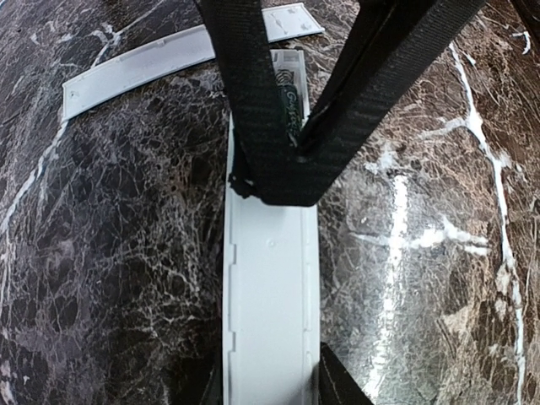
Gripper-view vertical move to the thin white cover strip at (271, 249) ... up
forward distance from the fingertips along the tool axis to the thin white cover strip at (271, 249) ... 0.009 m
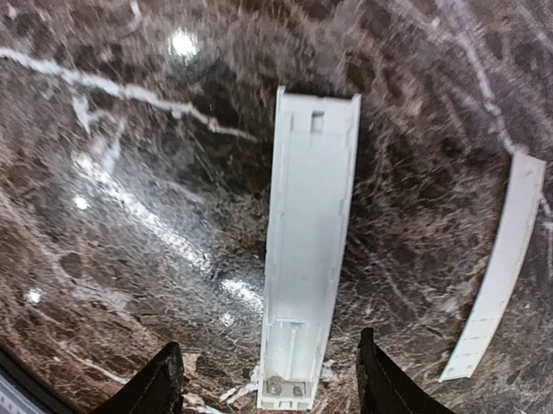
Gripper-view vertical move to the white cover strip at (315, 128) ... up
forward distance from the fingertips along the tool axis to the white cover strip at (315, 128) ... 0.038 m
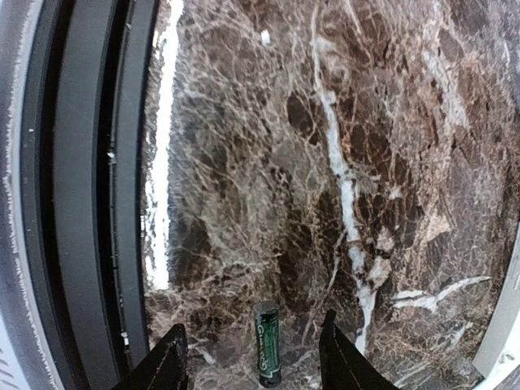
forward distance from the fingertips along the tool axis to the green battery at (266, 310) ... 0.013 m
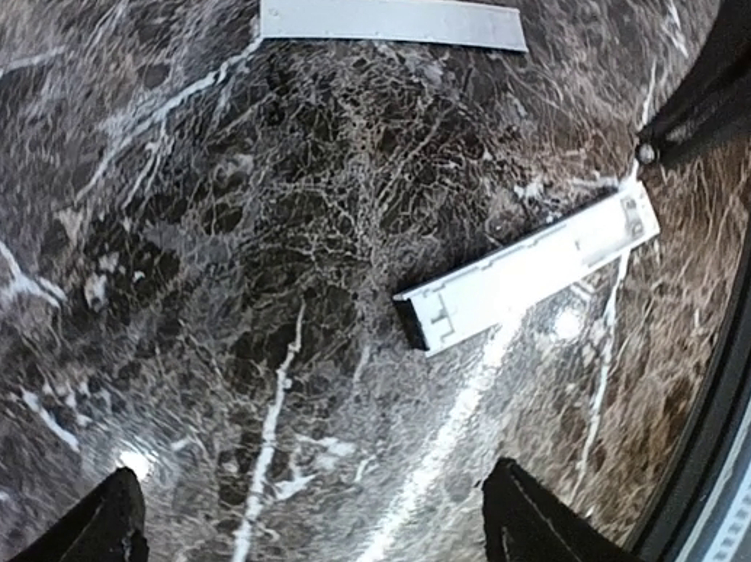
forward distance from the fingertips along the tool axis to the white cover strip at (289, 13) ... 0.208 m
